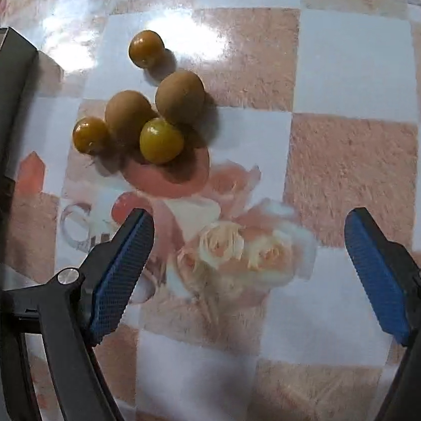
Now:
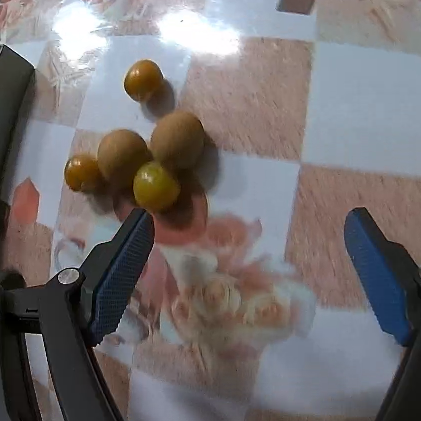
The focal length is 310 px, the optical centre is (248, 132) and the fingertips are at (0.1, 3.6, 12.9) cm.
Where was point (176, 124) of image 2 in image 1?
[179, 81]
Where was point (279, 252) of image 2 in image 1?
[277, 195]
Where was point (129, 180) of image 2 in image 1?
[135, 137]
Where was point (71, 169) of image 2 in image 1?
[79, 131]
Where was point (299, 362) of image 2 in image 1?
[304, 306]
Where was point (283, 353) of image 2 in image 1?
[288, 297]
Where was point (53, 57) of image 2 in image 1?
[55, 39]
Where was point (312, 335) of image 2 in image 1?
[314, 276]
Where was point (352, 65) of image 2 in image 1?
[335, 27]
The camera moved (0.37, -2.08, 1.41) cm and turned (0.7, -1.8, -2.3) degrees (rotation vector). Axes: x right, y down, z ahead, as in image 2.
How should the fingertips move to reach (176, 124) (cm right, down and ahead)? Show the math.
In image 1: (179, 81)
Lens distortion: small
Without the rotation = (179, 81) rotated by (-0.7, 1.8, 2.3) degrees = (191, 83)
Disparity in y = 83 − 124 = -41 px
Pixels from centre = 83 − 132 = -49 px
Depth = (focal length × move down − pixels from centre × move ahead) ÷ disparity = (310 × (-2.08) − (-49) × 1.41) ÷ (-41) = (-644.8 − (-69.09)) ÷ (-41) = -575.71 ÷ (-41) = 14.0 cm
Right of the camera = (x − centre x) × depth ÷ focal length = (176 − 248) × 14.0 ÷ 310 = -3.3 cm
Down from the camera = (y − centre y) × depth ÷ focal length = (124 − 132) × 14.0 ÷ 310 = -0.4 cm
From the fingertips = (right, down, depth) − fingertips = (-3.3, -0.4, 14.0) − (0.1, 3.6, 12.9) = (-3.4, -4.0, 1.1) cm
Between the fingers? no
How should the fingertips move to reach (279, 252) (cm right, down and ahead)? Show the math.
In image 1: (277, 195)
Lens distortion: too large to triangulate
Estimated depth ≈ 13.0 cm
Right of the camera ≈ 1.4 cm
Down from the camera ≈ 5.3 cm
From the fingertips = (right, down, depth) − fingertips = (1.4, 5.3, 13.0) − (0.1, 3.6, 12.9) = (1.3, 1.7, 0.1) cm
Between the fingers? maybe
